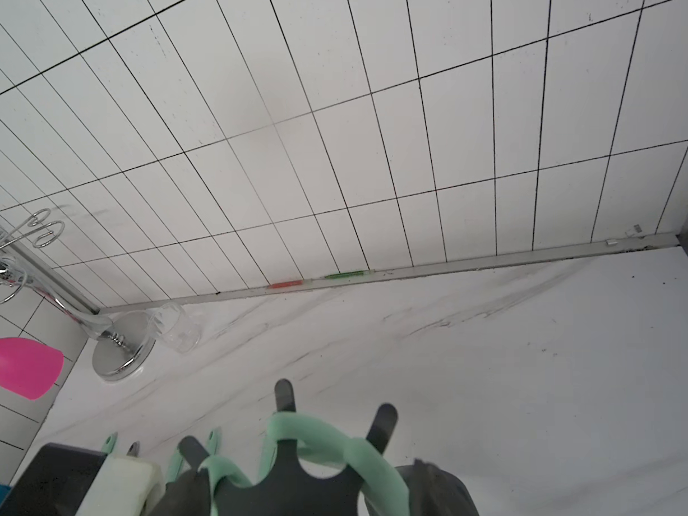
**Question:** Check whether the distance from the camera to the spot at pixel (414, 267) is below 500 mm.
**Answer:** no

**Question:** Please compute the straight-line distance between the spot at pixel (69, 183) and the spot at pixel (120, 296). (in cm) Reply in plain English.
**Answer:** The 3D distance between the spot at pixel (69, 183) and the spot at pixel (120, 296) comes to 33 cm.

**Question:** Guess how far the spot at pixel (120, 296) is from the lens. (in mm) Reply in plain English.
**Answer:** From the viewpoint of this photo, the spot at pixel (120, 296) is 865 mm away.

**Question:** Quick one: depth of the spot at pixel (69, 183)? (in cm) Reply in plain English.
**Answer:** Along the camera's viewing axis, the spot at pixel (69, 183) is 62 cm out.

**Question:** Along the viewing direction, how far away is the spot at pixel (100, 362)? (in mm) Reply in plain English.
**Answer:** The spot at pixel (100, 362) sits 733 mm from the camera.

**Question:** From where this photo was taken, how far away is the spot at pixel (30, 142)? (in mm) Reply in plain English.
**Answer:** The distance from the camera to the spot at pixel (30, 142) is 566 mm.

